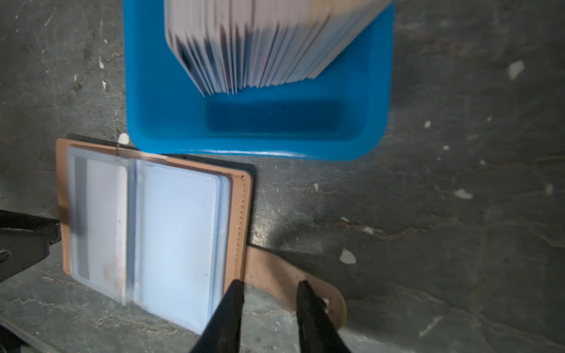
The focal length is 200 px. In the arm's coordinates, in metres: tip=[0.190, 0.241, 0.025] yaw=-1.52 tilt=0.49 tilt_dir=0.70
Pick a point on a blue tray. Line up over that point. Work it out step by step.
Blue tray: at (320, 118)
Going straight down, the gripper lands at: (282, 270)
Gap right in the image ≈ 0.019 m
Gap up in the image ≈ 0.078 m
Image right, in the arm's axes = (cos(yaw), sin(yaw)) = (cos(-1.52), sin(-1.52)) = (0.051, -0.999)
Image up, in the arm's axes = (-sin(yaw), cos(yaw)) = (0.999, 0.051)
Move = gap right * image right + gap up * image up = 0.019 * (0.051, -0.999) + 0.078 * (0.999, 0.051) = (0.079, -0.015) m
Target = tip + move = (0.190, 0.241) + (0.079, -0.015) = (0.269, 0.226) m
Distance to move = sqrt(0.079^2 + (-0.015)^2) = 0.080 m
Lined up to begin with (within 0.02 m)? 0.080 >= 0.02, so no
